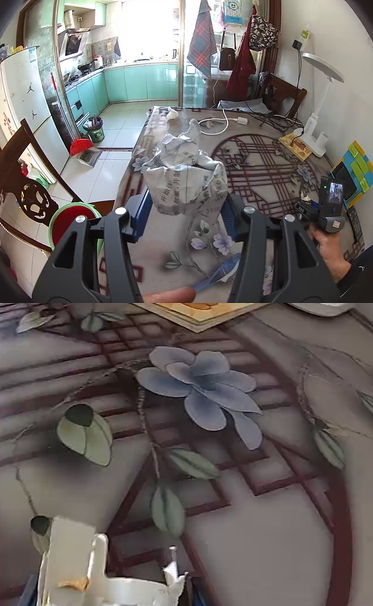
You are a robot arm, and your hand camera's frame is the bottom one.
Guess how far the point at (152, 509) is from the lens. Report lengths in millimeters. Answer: 149 mm
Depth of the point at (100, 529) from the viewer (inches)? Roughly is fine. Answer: 5 in
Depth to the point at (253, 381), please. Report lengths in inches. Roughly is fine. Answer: 9 in
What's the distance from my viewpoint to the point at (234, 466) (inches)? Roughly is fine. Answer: 7 in
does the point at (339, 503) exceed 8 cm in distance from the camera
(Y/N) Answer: Y
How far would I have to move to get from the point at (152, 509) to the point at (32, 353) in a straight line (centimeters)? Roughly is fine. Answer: 14 cm
